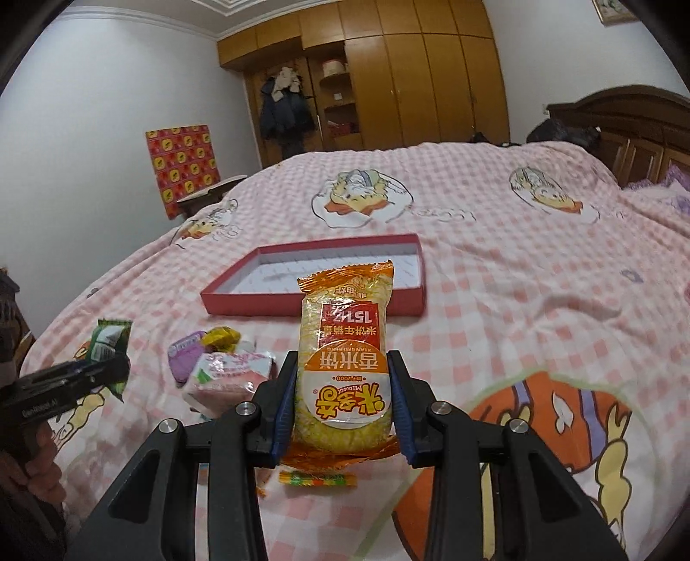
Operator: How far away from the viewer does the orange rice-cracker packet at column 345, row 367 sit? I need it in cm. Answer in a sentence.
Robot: The depth of the orange rice-cracker packet at column 345, row 367 is 10.1 centimetres.
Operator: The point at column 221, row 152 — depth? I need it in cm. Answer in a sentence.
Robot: Relative to the camera, the point at column 221, row 152 sits at a depth of 237.9 centimetres.
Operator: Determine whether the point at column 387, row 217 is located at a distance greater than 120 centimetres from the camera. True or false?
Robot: false
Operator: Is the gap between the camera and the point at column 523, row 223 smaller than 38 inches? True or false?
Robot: true
